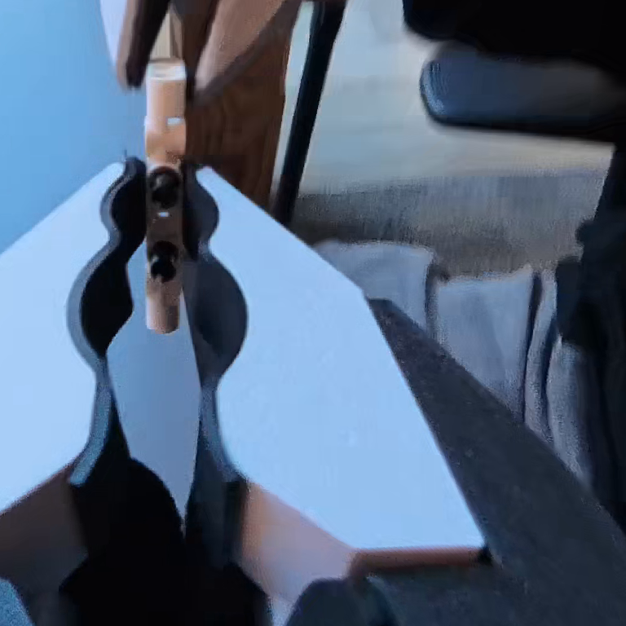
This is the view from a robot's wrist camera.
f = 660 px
Please estimate how far the small pale Lego beam seen at (164, 103) lies from the spot at pixel (185, 332).
~124 millimeters.
How far does the camera sit from the small pale Lego beam seen at (164, 103)?
~121 millimeters.
What's the depth of the spot at pixel (330, 473) in this frame?
~76 millimeters.
Estimate how far the spot at pixel (330, 473) lies from the spot at pixel (482, 257) in the physical scene.
~1286 millimeters.
If you stretched a string from the spot at pixel (475, 584) straight to the spot at pixel (520, 222), how long would it be?
~1393 millimeters.
Next: the spot at pixel (460, 354) or the spot at pixel (520, 222), which is closer to the camera?
The spot at pixel (460, 354).
Need depth of the spot at pixel (40, 120) from the camera.
~282 millimeters.
What depth would a depth sensor at the camera report for the spot at pixel (185, 332)?
~234 millimeters.
